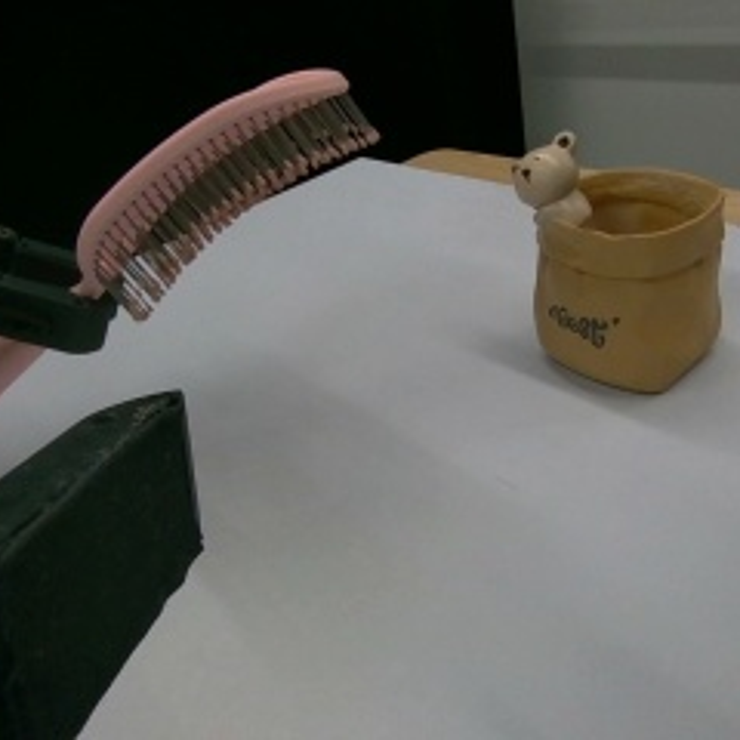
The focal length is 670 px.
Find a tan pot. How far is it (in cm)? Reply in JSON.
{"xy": [630, 309], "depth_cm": 27.1}
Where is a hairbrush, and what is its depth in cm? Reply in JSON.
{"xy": [285, 131], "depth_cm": 22.1}
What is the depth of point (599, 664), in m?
0.198
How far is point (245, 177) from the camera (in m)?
0.225
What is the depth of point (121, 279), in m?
0.241
